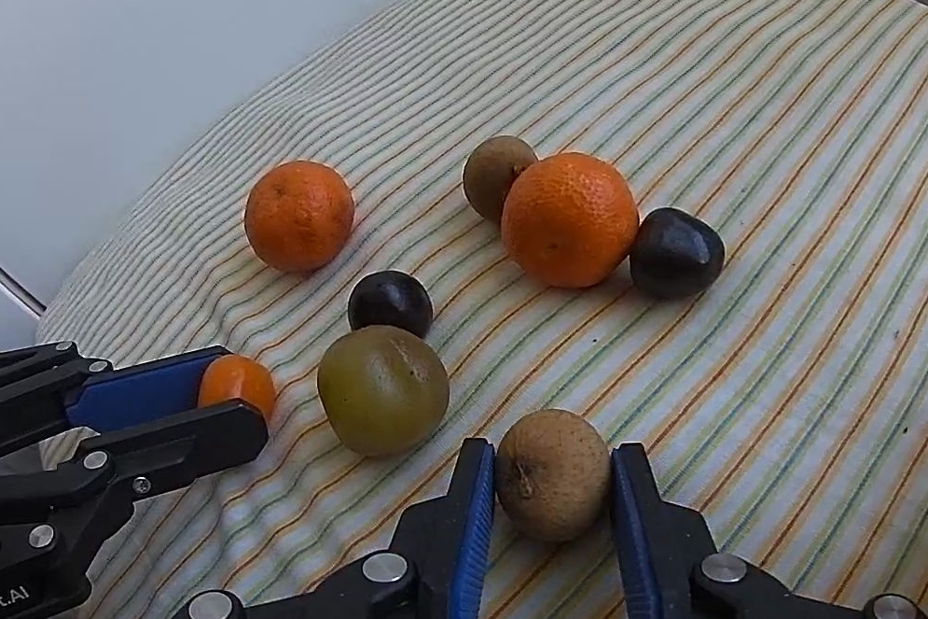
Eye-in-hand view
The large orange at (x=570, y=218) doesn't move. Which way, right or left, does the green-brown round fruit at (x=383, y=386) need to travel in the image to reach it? Right.
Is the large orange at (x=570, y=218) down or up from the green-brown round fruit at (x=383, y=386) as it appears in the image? Up.
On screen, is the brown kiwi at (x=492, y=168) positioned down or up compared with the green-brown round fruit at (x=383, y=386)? Up.
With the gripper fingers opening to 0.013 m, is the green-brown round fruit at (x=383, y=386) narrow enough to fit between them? No.
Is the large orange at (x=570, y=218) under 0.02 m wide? No.
